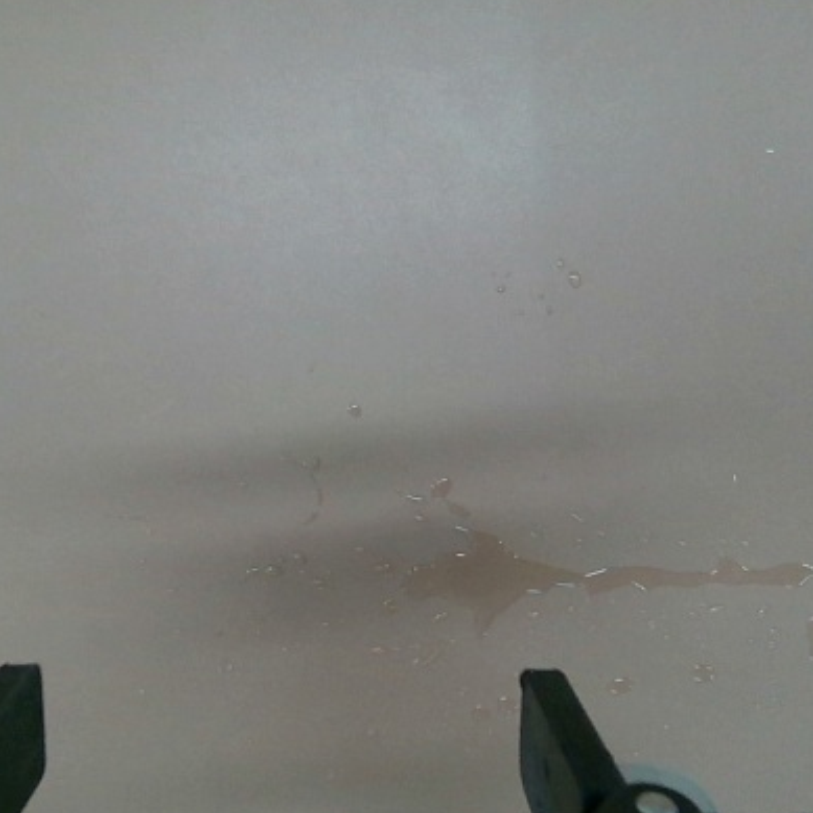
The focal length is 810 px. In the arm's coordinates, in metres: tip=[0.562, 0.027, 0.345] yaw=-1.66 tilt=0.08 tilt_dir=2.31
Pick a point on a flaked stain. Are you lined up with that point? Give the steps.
Flaked stain: pixel (485, 579)
Spot straight below the gripper: (352, 396)
Error right in the image ≈ 0.085 m
Error up in the image ≈ -0.120 m
Image right, in the arm's axes = (cos(yaw), sin(yaw)) = (cos(-1.66), sin(-1.66)) = (-0.089, -0.996)
Image up, in the arm's axes = (-sin(yaw), cos(yaw)) = (0.996, -0.089)
Move = error right × image right + error up × image up = 0.085 × (-0.089, -0.996) + (-0.120) × (0.996, -0.089) = (-0.127, -0.074) m
New position = tip + move = (0.562, 0.027) + (-0.127, -0.074) = (0.435, -0.047) m
Length of the move = √((-0.127)² + (-0.074)²) = 0.147 m
Lined up (within 0.02 m)? 0.147 ≥ 0.02, so no
